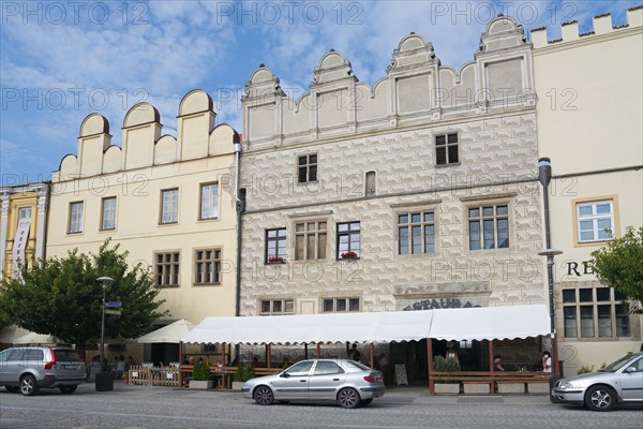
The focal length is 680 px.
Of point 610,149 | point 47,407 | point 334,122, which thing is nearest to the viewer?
point 47,407

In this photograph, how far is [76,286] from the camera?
2636 centimetres

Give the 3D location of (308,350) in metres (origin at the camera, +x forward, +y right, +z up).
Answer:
(26.19, -0.51, -5.19)

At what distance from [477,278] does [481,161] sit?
418 centimetres

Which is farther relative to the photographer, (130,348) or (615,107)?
(130,348)

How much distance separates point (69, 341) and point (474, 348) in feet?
53.1

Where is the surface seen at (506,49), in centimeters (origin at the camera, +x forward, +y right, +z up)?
(2458, 665, 591)

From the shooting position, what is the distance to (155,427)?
44.7 ft

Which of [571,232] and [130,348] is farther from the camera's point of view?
[130,348]

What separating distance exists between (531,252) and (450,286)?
295cm

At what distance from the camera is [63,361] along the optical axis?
22.3 metres

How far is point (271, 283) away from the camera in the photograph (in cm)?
2748

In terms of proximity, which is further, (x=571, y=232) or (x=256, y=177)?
(x=256, y=177)

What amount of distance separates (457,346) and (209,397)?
8844 millimetres

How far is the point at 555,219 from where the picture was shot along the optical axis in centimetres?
2297

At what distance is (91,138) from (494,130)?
20.0 metres

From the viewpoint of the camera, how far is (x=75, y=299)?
2627 cm

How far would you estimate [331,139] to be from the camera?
27.2 metres

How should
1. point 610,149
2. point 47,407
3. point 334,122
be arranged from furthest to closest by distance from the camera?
point 334,122, point 610,149, point 47,407

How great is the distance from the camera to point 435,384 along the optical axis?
2125 centimetres

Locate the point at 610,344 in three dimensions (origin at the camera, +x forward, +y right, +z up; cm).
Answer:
(2153, 910, -410)

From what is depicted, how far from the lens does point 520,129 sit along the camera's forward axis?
2395 cm

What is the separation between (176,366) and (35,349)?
5.65 m
